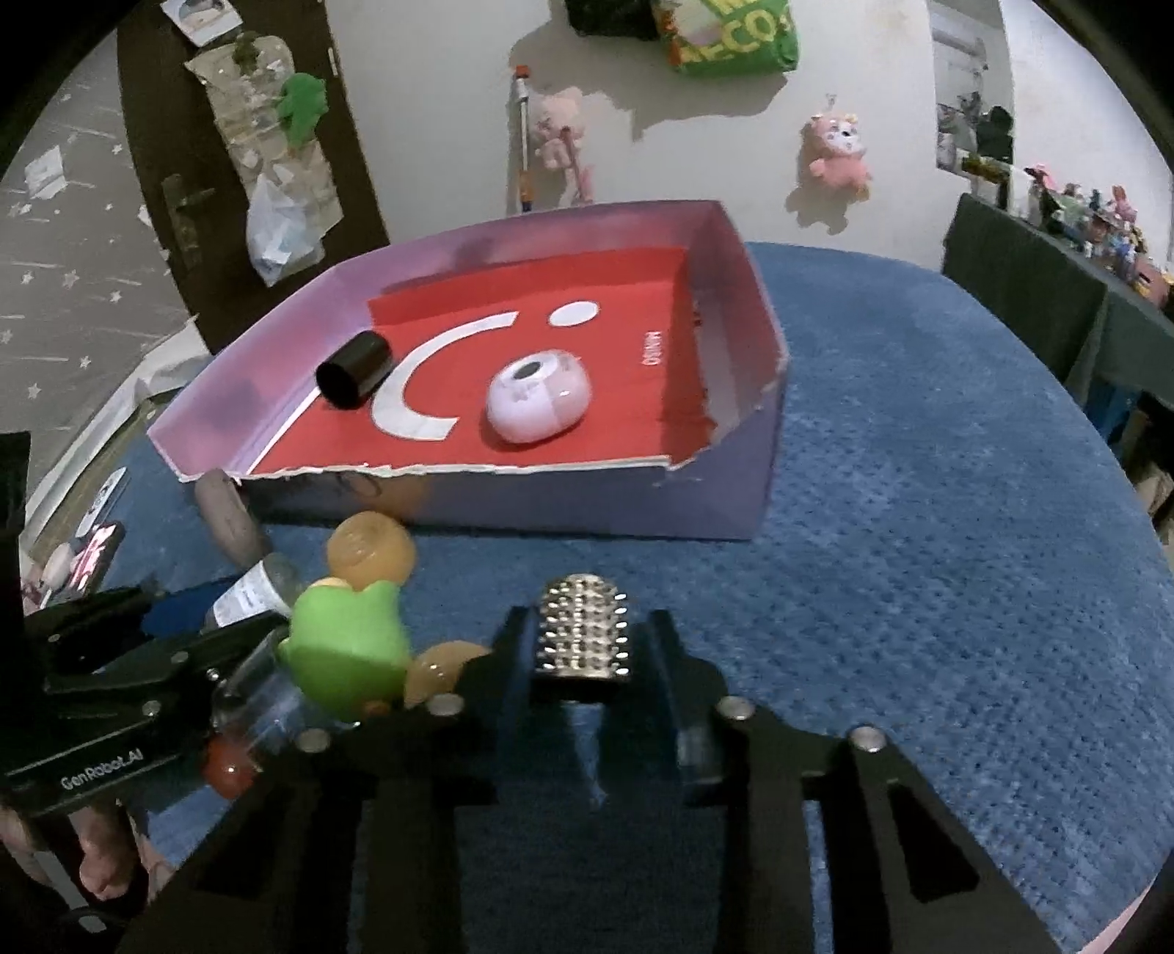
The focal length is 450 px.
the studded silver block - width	2 centimetres
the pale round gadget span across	5 centimetres
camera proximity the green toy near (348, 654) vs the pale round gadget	the green toy
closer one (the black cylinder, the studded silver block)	the studded silver block
